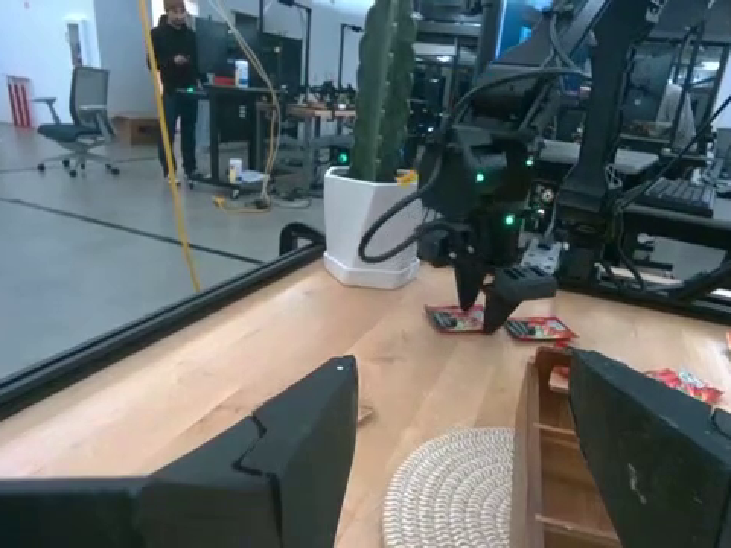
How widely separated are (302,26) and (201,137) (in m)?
1.377

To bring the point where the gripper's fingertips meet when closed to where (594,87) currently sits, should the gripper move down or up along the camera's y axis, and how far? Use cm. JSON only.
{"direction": "up", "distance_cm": 25.6}

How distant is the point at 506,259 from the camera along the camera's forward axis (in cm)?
51.0

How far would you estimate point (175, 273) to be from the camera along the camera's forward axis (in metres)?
2.823

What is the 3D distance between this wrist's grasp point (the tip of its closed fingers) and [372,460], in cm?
25.7

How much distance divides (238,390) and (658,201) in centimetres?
101.1

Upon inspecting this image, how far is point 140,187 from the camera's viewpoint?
455.8cm

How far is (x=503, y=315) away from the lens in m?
0.519

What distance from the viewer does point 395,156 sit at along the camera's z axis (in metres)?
0.617

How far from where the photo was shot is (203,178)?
4751 mm

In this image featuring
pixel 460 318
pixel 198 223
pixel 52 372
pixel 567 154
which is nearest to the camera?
pixel 52 372

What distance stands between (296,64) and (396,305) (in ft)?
14.432

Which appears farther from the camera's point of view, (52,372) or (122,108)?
(122,108)

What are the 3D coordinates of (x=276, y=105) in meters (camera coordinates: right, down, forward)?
(-0.761, -1.461, 4.386)

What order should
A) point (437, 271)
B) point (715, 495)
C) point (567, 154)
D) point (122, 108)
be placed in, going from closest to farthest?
point (715, 495) < point (437, 271) < point (567, 154) < point (122, 108)

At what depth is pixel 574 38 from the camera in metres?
0.473

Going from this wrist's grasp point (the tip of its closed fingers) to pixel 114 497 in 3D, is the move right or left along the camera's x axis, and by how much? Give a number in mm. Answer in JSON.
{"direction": "left", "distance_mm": 39}

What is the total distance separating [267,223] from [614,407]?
387.1 cm

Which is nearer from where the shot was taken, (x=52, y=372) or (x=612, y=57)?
(x=52, y=372)

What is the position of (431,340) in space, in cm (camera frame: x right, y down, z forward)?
(7.1, 7.0, 51.6)

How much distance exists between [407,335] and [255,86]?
13.704 ft

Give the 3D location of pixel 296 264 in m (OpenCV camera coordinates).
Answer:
(-0.092, -0.013, 0.681)

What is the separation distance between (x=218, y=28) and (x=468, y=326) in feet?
13.625

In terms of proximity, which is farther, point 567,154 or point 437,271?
point 567,154

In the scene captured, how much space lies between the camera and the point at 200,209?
4.070 meters

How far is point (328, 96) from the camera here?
4593mm

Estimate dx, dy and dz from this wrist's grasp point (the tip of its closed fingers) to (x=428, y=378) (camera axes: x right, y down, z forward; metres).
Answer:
(0.037, 0.075, 0.337)
